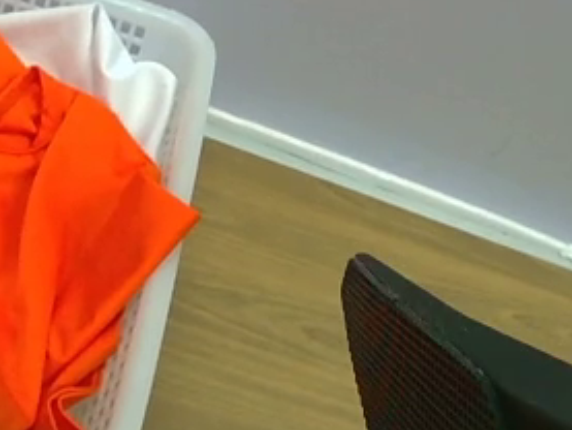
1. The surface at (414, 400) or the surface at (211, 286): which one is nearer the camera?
The surface at (414, 400).
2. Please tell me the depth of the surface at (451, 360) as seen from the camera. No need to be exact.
Approximately 101 mm.
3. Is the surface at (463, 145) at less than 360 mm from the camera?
No.
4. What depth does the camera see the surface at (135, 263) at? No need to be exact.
Approximately 423 mm.
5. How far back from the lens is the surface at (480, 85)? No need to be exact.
Approximately 610 mm.
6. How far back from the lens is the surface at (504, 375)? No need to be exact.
Approximately 94 mm.
